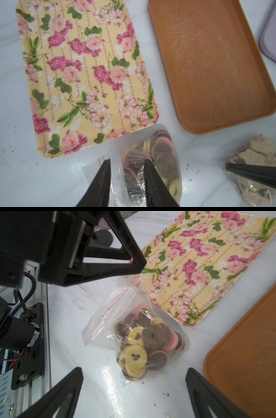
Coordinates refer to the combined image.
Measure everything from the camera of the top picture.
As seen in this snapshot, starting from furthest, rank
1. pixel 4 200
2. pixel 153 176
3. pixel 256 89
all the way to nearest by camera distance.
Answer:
pixel 256 89
pixel 4 200
pixel 153 176

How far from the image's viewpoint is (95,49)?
223mm

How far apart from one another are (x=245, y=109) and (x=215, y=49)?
13.3 cm

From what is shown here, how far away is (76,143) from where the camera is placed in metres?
0.20

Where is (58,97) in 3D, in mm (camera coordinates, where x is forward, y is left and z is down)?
(200, 146, -11)

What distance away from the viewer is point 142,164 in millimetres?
161

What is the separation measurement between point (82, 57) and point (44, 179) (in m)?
0.21

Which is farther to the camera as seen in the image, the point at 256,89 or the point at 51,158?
the point at 256,89

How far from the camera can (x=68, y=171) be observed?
190 millimetres

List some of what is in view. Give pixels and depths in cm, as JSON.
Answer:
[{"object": "star bag", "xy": [254, 155], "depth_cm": 21.4}, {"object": "brown tray", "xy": [214, 71], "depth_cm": 26.2}, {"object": "floral tray", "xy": [80, 71], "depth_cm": 21.2}]

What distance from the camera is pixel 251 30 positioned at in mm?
298

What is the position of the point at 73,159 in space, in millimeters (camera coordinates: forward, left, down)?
(194, 113, 90)

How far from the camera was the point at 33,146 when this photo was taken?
18.5cm

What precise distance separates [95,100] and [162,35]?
0.627 ft

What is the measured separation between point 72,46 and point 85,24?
5.2cm

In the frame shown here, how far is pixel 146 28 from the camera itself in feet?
0.83

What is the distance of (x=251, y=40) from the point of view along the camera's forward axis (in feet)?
0.93

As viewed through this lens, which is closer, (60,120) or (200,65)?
(60,120)
